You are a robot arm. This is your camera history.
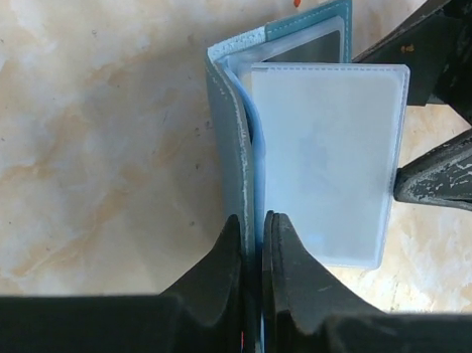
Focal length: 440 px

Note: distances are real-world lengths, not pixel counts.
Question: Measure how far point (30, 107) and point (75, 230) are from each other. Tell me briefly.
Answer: I'd say 4.9cm.

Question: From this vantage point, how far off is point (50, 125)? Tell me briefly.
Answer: Approximately 16.3cm.

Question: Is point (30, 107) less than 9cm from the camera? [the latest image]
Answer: No

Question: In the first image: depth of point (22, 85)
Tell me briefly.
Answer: Roughly 15.7cm.

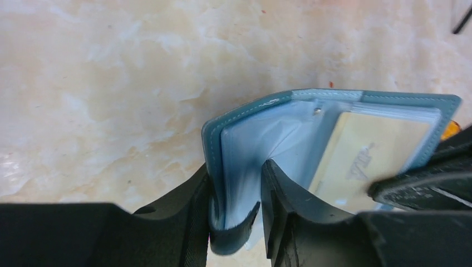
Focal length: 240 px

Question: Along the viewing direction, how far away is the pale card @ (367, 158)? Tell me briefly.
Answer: 15.8cm or so.

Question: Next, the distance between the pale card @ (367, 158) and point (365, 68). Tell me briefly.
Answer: Looks like 18.0cm.

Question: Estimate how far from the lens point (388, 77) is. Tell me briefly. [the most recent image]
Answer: 30.9cm from the camera.

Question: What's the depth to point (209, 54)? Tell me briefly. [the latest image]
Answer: Somewhere near 21.9cm.

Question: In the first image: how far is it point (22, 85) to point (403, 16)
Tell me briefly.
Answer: 23.9cm

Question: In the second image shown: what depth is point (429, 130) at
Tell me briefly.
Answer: Depth: 14.5cm.

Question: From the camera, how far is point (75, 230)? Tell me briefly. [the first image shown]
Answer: That's 17.1cm.

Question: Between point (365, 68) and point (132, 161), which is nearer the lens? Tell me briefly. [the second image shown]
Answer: Point (132, 161), by the look of it.

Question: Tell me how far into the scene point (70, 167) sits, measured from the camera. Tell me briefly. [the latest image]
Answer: That's 18.1cm.

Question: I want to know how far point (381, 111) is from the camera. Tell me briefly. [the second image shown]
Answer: It's about 13.9cm away.

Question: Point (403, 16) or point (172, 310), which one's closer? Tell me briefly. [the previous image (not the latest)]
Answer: The nearer one is point (172, 310).

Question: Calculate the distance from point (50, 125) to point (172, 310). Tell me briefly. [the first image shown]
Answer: Just about 14.1cm.

